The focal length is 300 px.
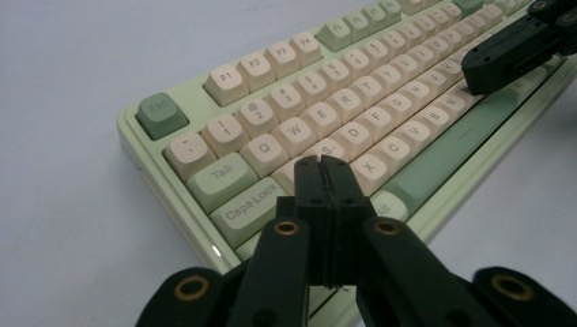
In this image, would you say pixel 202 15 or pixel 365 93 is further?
pixel 202 15

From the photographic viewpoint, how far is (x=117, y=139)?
17.4cm

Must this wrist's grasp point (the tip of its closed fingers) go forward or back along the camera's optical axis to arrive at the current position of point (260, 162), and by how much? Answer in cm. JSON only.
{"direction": "forward", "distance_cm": 2.2}

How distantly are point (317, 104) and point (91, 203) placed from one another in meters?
0.128

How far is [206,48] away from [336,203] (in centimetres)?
20.0

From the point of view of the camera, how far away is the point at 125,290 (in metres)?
0.128

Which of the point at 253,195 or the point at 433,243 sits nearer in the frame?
the point at 253,195

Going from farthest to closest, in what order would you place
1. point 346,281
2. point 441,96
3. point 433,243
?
point 441,96
point 433,243
point 346,281

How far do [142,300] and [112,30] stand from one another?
0.695 feet

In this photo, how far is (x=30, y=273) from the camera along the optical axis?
0.129m

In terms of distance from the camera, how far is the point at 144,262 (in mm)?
135

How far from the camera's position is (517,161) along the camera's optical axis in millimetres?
189

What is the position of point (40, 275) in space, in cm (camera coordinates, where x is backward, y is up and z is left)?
(-12.8, -4.9, 10.9)

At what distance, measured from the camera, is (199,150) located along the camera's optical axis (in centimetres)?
13.2

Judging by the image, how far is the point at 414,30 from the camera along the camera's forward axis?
206 mm

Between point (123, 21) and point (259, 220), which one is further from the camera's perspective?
point (123, 21)

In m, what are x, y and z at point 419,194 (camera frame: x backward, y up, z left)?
(-0.136, -0.014, -0.061)

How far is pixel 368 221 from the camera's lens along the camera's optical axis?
0.072m

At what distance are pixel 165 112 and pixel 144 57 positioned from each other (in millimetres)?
108

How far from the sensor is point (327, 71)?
0.170 meters

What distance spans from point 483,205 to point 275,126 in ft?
0.417

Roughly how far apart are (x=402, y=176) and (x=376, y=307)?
0.290 ft

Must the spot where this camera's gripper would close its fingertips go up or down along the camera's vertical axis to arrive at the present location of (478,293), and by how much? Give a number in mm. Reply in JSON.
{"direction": "down", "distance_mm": 17}

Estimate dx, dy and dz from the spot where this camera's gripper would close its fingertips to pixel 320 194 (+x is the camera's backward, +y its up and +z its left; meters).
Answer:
(0.034, -0.001, 0.001)

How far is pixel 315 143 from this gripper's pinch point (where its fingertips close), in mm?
42

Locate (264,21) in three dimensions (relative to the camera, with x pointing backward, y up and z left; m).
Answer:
(-0.260, 0.126, 0.021)

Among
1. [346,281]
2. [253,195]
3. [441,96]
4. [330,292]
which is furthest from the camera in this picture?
[441,96]
